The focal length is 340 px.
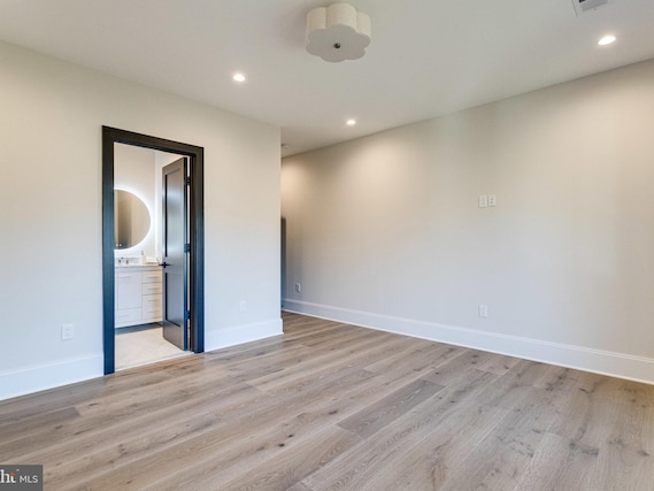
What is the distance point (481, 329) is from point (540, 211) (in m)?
1.39

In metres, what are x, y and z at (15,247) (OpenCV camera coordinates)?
(-2.35, 0.02, 2.57)

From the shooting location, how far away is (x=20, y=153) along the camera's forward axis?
102 inches

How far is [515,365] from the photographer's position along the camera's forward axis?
3.18m

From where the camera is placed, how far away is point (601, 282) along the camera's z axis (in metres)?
2.95

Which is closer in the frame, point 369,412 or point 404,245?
point 369,412

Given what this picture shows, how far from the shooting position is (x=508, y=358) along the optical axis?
3375 millimetres

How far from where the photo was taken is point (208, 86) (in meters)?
3.21

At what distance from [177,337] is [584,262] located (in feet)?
13.8

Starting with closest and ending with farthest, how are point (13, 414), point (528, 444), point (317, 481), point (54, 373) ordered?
point (317, 481) → point (528, 444) → point (13, 414) → point (54, 373)

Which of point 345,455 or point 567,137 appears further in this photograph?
point 567,137

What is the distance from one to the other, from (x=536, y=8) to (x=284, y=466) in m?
3.10

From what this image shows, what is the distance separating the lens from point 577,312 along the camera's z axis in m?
3.07

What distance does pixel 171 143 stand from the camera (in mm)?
3366

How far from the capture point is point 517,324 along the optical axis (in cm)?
342

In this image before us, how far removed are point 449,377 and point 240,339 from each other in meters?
2.31

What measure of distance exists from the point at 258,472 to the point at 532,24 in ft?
10.6

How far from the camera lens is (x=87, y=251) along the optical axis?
289 cm

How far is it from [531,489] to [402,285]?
112 inches

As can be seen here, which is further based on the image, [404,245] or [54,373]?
[404,245]

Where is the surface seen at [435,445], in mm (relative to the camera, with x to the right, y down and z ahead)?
(624, 1152, 1924)

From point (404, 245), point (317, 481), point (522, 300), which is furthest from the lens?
point (404, 245)

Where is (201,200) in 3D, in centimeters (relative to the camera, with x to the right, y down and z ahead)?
(-133, -48, 358)
